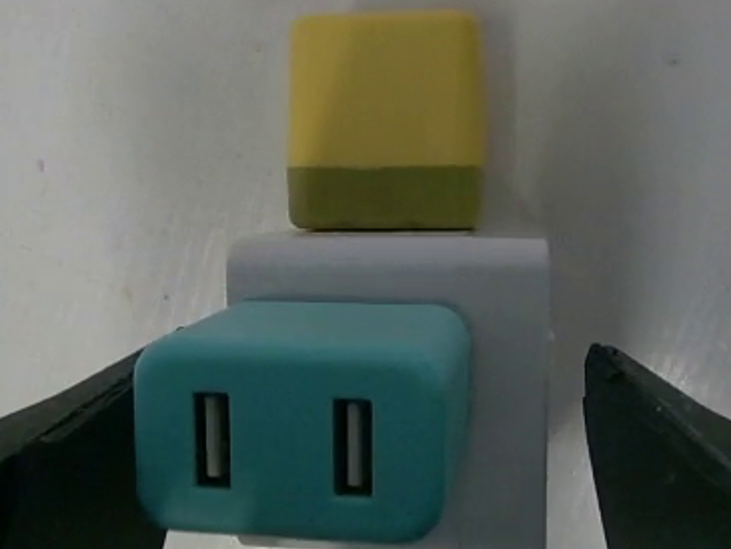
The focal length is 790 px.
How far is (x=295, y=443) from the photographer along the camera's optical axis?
97 millimetres

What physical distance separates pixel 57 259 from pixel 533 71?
5.28 inches

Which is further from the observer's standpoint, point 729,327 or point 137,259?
point 137,259

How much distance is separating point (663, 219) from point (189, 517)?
13.3 centimetres

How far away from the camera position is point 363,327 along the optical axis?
110 millimetres

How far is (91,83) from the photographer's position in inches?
8.19

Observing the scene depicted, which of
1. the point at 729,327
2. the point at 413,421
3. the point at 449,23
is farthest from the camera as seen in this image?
the point at 729,327

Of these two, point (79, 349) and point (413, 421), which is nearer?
point (413, 421)

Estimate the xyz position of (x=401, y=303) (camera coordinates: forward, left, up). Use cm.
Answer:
(13.6, -0.6, -0.5)

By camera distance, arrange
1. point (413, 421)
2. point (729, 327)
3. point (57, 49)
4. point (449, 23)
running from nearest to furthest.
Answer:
1. point (413, 421)
2. point (449, 23)
3. point (729, 327)
4. point (57, 49)

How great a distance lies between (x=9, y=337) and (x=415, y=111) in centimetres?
13.4

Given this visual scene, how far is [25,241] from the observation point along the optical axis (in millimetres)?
217

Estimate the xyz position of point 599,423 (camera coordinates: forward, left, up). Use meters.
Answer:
(0.135, -0.041, -0.026)

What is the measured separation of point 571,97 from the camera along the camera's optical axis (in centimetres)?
18.5

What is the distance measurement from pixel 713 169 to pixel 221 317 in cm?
12.6

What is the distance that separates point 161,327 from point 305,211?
0.068m

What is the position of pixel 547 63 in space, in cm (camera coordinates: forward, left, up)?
(18.5, -4.4, 5.1)

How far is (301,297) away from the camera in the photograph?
0.455 feet

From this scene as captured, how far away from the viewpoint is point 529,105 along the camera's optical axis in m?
0.187

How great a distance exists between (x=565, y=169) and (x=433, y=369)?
0.107m

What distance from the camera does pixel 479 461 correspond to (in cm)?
13.7

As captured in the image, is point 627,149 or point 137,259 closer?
point 627,149

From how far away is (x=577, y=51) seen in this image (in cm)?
18.3
